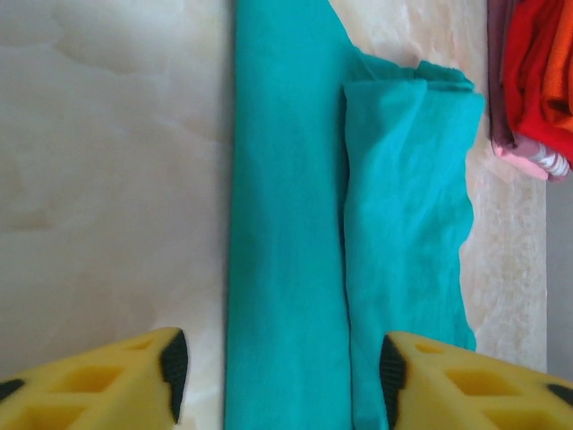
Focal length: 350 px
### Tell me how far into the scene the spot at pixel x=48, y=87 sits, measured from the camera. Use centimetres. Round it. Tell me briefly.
The depth of the spot at pixel x=48, y=87 is 8 centimetres.

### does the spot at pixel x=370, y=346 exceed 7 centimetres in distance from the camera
yes

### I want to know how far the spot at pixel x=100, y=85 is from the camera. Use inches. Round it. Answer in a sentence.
Measured from the camera, the spot at pixel x=100, y=85 is 4 inches away.

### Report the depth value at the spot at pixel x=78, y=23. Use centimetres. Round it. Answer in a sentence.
The distance from the camera to the spot at pixel x=78, y=23 is 9 centimetres.

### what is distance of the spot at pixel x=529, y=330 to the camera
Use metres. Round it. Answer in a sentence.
The estimated depth of the spot at pixel x=529, y=330 from the camera is 0.42 metres.

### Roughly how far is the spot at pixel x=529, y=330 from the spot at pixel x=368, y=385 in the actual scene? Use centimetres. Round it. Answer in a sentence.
Measured point to point, the spot at pixel x=529, y=330 and the spot at pixel x=368, y=385 are 37 centimetres apart.

